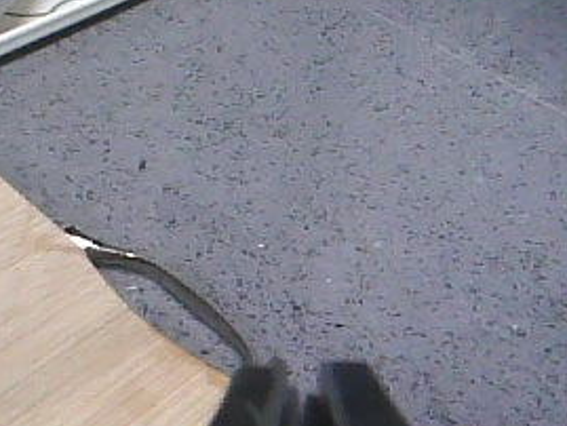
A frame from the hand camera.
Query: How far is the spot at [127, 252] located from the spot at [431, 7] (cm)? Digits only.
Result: 22
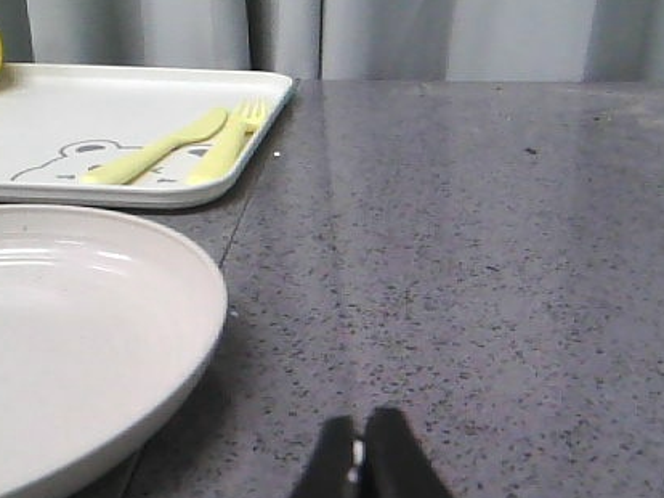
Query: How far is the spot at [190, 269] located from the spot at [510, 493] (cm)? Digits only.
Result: 15
